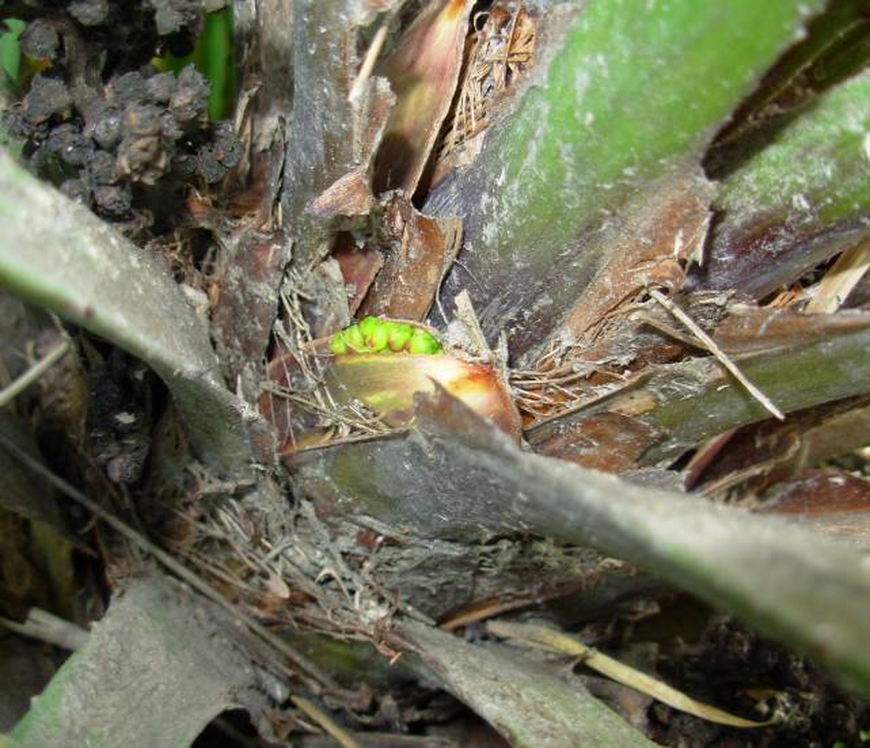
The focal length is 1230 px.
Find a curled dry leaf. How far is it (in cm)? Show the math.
Location: (411, 261)
Edge pixels: (395, 316), (425, 216)
Size in the image = √((425 - 395)² + (316 - 216)²) = 104 px
True size ≈ 4.5 cm
Depth = focal length · true size / size in the image = 1230 · 4.5 / 104 = 53.2 cm
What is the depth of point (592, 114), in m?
0.434
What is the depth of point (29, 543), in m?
0.652
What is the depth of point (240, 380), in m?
0.566
